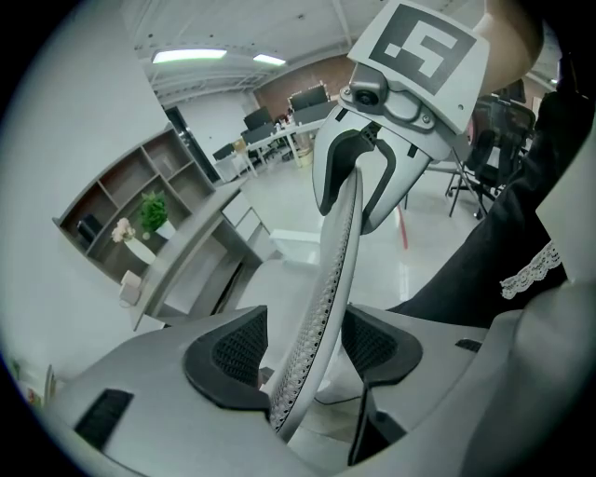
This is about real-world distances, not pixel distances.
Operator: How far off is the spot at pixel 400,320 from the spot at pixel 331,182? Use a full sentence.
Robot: The spot at pixel 331,182 and the spot at pixel 400,320 sit about 0.131 metres from each other.
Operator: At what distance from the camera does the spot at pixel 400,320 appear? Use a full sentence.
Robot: Relative to the camera, the spot at pixel 400,320 sits at a depth of 0.055 metres.
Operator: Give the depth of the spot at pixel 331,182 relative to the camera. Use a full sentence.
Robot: In this image, the depth of the spot at pixel 331,182 is roughly 0.139 metres.
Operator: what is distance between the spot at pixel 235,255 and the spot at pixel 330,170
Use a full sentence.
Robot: Going straight from the spot at pixel 235,255 to the spot at pixel 330,170 covers 1.065 metres.
